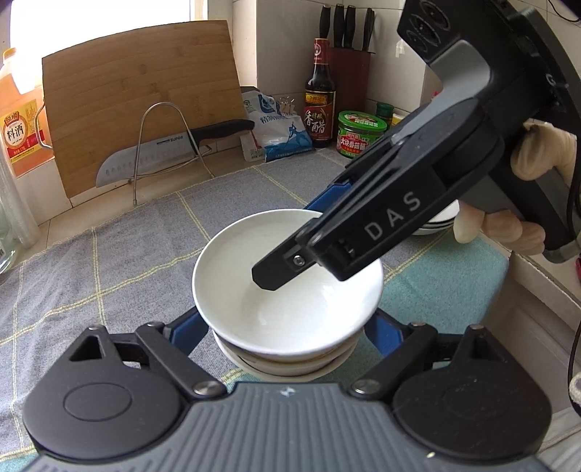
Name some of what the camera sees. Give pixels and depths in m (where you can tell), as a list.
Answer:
- knife [153, 156]: 0.383 m
- grey checked cloth [109, 261]: 0.291 m
- white bowl [287, 291]
- cutting board [143, 106]: 0.352 m
- salt bag [276, 131]: 0.493 m

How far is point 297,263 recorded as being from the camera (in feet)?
0.406

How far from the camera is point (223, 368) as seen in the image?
0.671 feet

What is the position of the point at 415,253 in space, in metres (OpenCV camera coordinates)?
(0.161, 0.012, 0.315)

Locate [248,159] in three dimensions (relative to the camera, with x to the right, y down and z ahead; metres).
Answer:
(-0.077, -0.166, 0.511)

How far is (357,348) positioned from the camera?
0.733 ft

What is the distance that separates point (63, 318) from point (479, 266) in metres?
0.521

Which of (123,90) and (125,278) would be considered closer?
(125,278)

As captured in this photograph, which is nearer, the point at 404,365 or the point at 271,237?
the point at 404,365

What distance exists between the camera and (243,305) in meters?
0.174

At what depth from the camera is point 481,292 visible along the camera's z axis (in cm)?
26.6

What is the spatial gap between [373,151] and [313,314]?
114 mm

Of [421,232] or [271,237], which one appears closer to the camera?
[271,237]

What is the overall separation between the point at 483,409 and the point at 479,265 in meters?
0.338

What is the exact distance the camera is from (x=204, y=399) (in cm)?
5.3

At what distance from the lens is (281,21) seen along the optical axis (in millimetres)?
441

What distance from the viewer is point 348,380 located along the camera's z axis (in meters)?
0.201

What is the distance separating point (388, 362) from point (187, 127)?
43.4 cm
